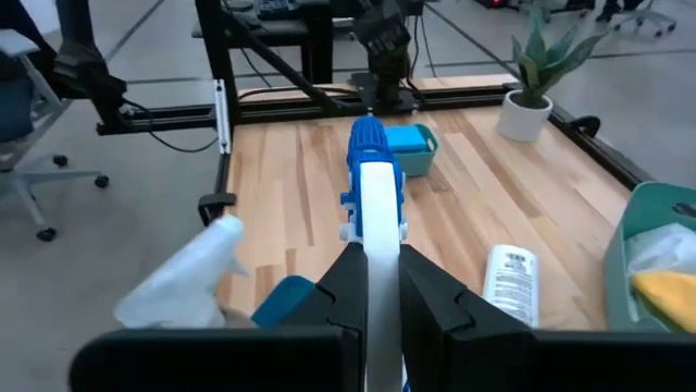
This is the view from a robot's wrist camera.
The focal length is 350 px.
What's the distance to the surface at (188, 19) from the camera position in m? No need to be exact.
4.2

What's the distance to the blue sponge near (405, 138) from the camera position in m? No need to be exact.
0.6

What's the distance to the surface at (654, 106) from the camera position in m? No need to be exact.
2.8

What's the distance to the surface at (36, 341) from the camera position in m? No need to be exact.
1.3

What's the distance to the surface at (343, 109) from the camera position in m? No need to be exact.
0.8

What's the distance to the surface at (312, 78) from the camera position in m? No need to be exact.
1.3

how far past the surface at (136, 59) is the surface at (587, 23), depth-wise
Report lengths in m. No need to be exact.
1.0

